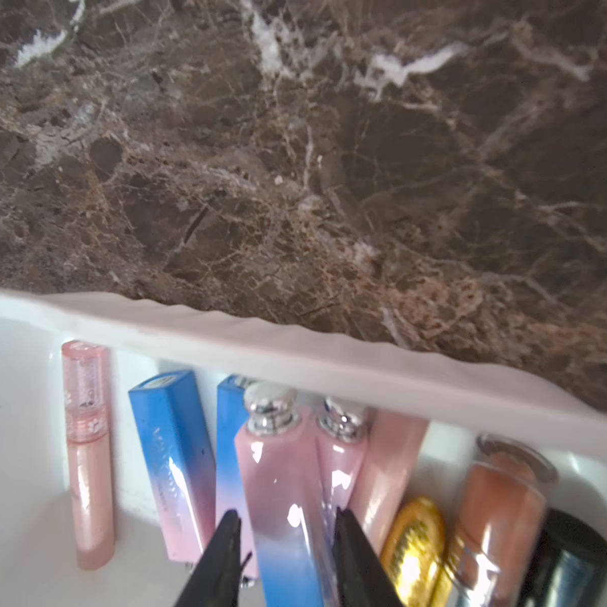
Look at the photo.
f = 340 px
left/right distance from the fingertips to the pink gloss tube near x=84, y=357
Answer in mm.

Approximately 88 mm left.

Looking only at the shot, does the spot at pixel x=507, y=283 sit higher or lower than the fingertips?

In the shot, the spot at pixel x=507, y=283 appears higher than the fingertips.

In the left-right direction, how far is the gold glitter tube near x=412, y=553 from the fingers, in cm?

About 4.2 cm right.

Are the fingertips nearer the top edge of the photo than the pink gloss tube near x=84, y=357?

No.

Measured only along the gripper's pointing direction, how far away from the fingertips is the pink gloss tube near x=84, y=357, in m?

Looks like 0.059 m.

